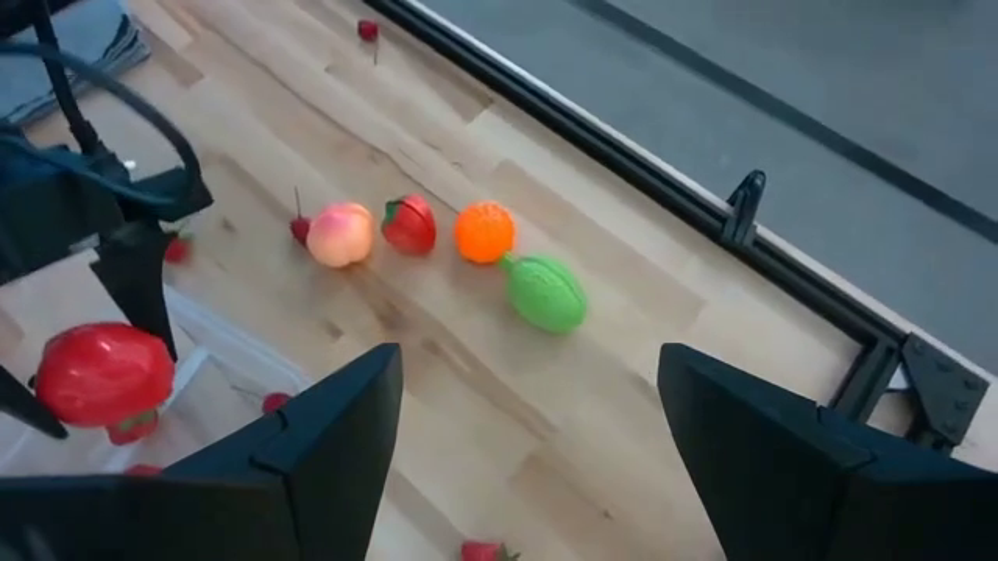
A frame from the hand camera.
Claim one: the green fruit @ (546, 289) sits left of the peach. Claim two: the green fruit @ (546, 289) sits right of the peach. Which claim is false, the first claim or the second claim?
The first claim.
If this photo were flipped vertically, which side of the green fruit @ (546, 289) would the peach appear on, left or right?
Left.
